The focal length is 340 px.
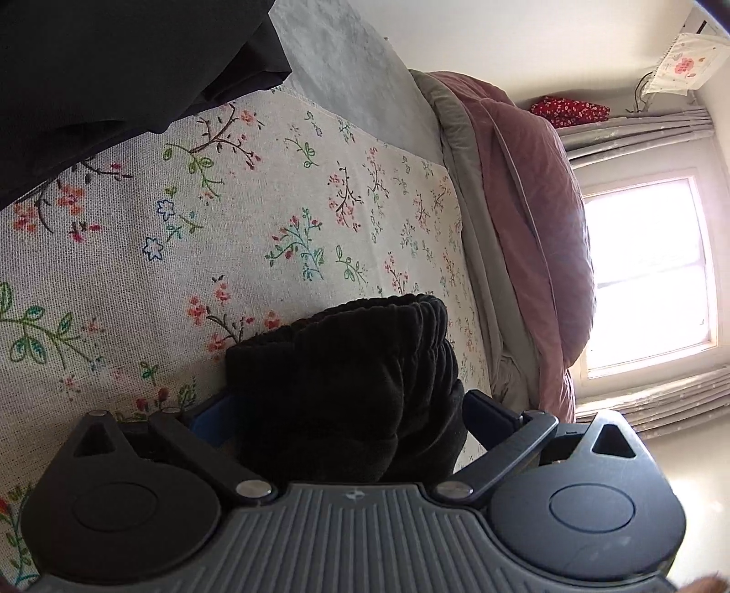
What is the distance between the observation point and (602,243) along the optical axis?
2.016m

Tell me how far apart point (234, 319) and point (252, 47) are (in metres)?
0.134

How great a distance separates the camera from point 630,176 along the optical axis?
1702 millimetres

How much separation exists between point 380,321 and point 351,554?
85 millimetres

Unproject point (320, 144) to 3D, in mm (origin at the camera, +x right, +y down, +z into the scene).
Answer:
(-26, -122, 227)

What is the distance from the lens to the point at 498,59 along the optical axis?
1.305 meters

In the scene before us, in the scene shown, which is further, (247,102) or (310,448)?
(247,102)

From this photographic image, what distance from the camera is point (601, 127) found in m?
1.534

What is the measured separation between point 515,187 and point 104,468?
2.638 feet

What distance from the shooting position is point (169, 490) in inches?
2.17

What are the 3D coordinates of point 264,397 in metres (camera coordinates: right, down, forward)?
(-0.034, 0.032, 0.122)

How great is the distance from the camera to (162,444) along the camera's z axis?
7.6cm

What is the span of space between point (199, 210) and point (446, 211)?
0.456 m

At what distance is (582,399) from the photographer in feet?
6.961

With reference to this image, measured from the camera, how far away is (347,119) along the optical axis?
281mm

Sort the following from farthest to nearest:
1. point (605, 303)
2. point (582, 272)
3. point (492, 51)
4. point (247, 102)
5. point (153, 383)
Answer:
point (605, 303) > point (492, 51) > point (582, 272) > point (247, 102) > point (153, 383)

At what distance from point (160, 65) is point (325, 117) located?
0.638ft

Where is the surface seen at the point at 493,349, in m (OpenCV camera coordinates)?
(0.287, 0.079, 0.664)

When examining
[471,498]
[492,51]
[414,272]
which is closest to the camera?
[471,498]

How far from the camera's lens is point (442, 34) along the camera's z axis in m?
1.082

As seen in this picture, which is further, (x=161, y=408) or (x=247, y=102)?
(x=247, y=102)

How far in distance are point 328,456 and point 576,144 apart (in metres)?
2.425

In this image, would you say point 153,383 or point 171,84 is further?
point 153,383
